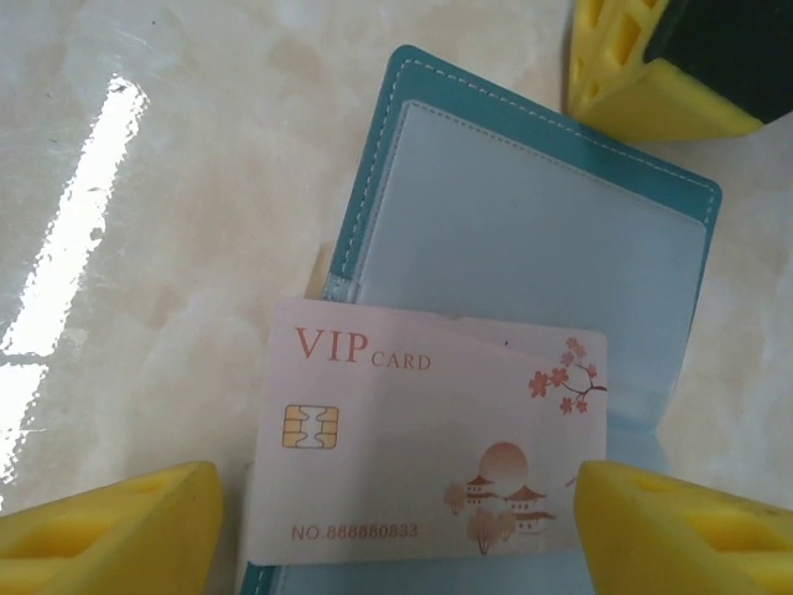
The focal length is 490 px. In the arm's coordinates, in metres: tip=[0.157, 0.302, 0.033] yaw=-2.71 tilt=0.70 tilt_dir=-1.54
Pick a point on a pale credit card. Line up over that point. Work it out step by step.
Pale credit card: pixel (421, 459)
Where the gripper would land: (381, 476)
Error right in the picture ~ 0.009 m
Error up in the picture ~ 0.003 m
Picture right, in the arm's axes = (cos(yaw), sin(yaw)) = (cos(-2.71), sin(-2.71)) = (-0.908, -0.418)
Picture up, in the arm's axes = (-sin(yaw), cos(yaw)) = (0.418, -0.908)
Move = error right * picture right + error up * picture up = 0.009 * (-0.908, -0.418) + 0.003 * (0.418, -0.908) = (-0.007, -0.006) m
Target = tip + move = (0.157, 0.302) + (-0.007, -0.006) = (0.150, 0.296) m
Distance to move = sqrt((-0.007)**2 + (-0.006)**2) = 0.009 m
Already lined up (within 0.02 m)? 0.009 < 0.02, so yes
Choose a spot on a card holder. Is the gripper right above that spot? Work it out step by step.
Card holder: pixel (533, 234)
Where the gripper would land: (381, 476)
Error right in the picture ~ 0.040 m
Error up in the picture ~ 0.059 m
Picture right, in the arm's axes = (cos(yaw), sin(yaw)) = (cos(-2.71), sin(-2.71)) = (-0.908, -0.418)
Picture up, in the arm's axes = (-sin(yaw), cos(yaw)) = (0.418, -0.908)
Move = error right * picture right + error up * picture up = 0.040 * (-0.908, -0.418) + 0.059 * (0.418, -0.908) = (-0.012, -0.070) m
Target = tip + move = (0.157, 0.302) + (-0.012, -0.070) = (0.145, 0.232) m
Distance to move = sqrt((-0.012)**2 + (-0.070)**2) = 0.071 m
Lined up (within 0.02 m)? 0.071 >= 0.02, so no
